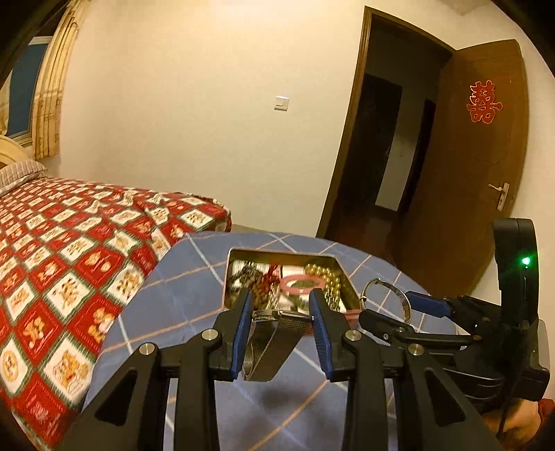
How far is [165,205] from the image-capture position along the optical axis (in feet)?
1.784

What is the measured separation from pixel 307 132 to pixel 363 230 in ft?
5.171

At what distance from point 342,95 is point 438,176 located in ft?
3.048

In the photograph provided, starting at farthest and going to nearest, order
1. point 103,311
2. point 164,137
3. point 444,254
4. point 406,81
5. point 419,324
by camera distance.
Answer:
point 406,81
point 164,137
point 444,254
point 419,324
point 103,311

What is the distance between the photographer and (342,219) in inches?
104.05

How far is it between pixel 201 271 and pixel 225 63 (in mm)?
1499

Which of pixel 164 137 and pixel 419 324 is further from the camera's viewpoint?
pixel 164 137

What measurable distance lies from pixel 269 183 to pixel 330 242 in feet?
3.443

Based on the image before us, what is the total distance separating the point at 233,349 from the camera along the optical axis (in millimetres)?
71

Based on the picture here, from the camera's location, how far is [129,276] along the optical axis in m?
0.303

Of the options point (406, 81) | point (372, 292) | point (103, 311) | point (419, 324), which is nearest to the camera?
point (103, 311)

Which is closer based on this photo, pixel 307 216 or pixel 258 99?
pixel 258 99

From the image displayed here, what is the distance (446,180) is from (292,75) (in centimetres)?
129.8

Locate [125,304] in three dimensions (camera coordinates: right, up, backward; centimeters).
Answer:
(-24.1, -10.2, -25.8)

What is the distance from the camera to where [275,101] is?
1212 mm

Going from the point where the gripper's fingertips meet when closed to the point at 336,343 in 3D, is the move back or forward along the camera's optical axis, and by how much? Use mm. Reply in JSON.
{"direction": "back", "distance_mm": 57}

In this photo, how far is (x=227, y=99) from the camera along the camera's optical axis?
3.982 ft

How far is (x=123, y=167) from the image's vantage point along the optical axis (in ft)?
4.765

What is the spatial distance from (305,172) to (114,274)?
133.4 centimetres

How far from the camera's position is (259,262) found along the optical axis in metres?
0.392

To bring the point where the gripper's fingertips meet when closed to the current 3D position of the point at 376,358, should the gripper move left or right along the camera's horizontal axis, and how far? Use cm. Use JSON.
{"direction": "right", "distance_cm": 3.4}

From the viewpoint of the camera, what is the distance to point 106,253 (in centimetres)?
31.5

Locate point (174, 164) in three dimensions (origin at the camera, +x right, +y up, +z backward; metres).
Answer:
(-0.809, 0.572, -1.439)

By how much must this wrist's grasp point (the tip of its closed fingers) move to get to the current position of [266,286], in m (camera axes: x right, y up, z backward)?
(-0.020, -0.039, -0.194)

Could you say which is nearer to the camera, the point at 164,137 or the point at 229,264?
the point at 229,264

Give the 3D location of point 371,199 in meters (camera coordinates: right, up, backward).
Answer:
(1.434, 0.611, -3.073)

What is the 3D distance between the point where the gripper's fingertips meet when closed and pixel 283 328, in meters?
0.028
